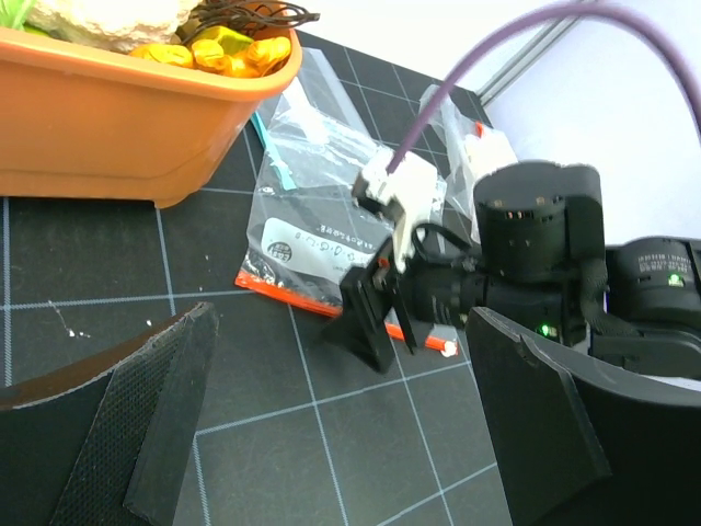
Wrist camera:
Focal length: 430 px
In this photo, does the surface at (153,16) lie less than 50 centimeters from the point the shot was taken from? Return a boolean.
true

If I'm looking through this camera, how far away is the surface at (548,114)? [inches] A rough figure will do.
33 inches

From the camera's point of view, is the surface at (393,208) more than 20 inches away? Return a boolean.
false

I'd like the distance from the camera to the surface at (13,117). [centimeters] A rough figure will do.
22 centimeters

